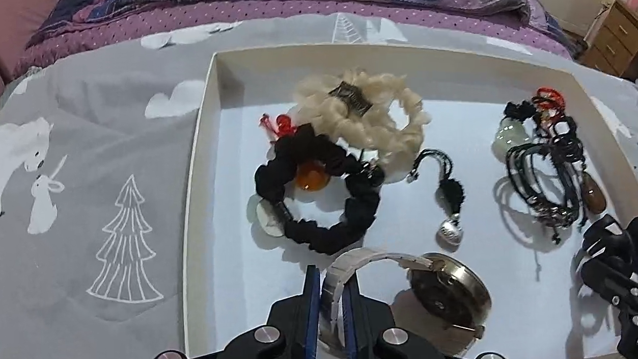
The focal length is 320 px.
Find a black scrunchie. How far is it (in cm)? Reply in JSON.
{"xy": [294, 149], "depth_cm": 16.5}
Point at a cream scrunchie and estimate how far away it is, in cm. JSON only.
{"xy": [373, 131], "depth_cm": 17.2}
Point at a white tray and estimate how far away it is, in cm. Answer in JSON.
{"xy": [546, 324], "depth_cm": 14.5}
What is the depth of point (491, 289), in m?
0.155
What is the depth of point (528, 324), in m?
0.146
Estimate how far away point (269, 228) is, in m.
0.163
